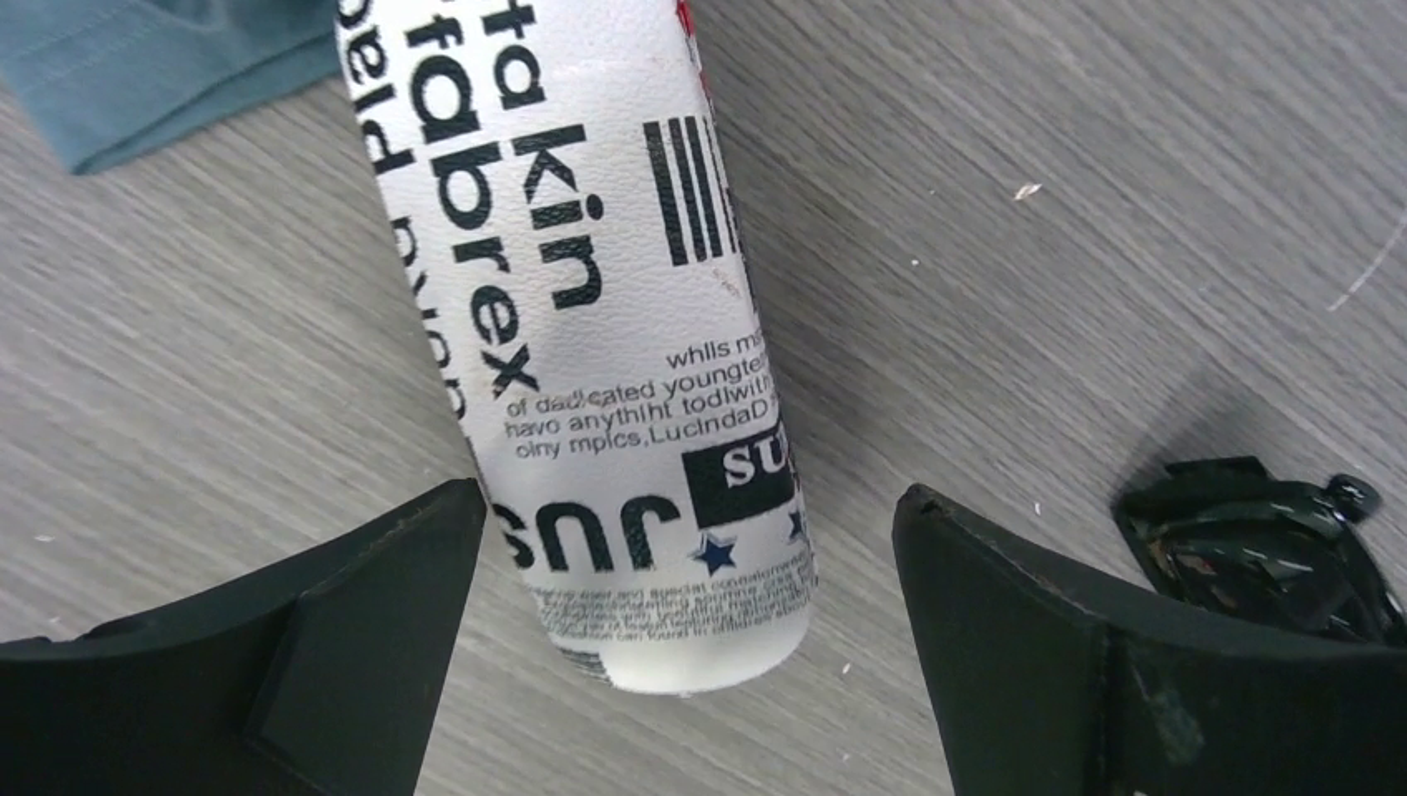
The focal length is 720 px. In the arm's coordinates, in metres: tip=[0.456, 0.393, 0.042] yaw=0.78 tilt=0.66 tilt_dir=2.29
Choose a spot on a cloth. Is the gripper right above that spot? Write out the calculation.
Cloth: pixel (125, 70)
Going straight down, the gripper lands at: (680, 493)
Offset right in the image ≈ -0.107 m
Offset up in the image ≈ 0.084 m
Image right, in the arm's axes = (cos(yaw), sin(yaw)) = (cos(0.78), sin(0.78)) = (0.711, 0.703)
Image up, in the arm's axes = (-sin(yaw), cos(yaw)) = (-0.703, 0.711)
Move = offset right × image right + offset up × image up = -0.107 × (0.711, 0.703) + 0.084 × (-0.703, 0.711) = (-0.135, -0.015) m
Goal = tip + move = (0.456, 0.393) + (-0.135, -0.015) = (0.321, 0.378) m
Length of the move = √((-0.135)² + (-0.015)²) = 0.136 m
Lined up (within 0.02 m)? 0.136 ≥ 0.02, so no
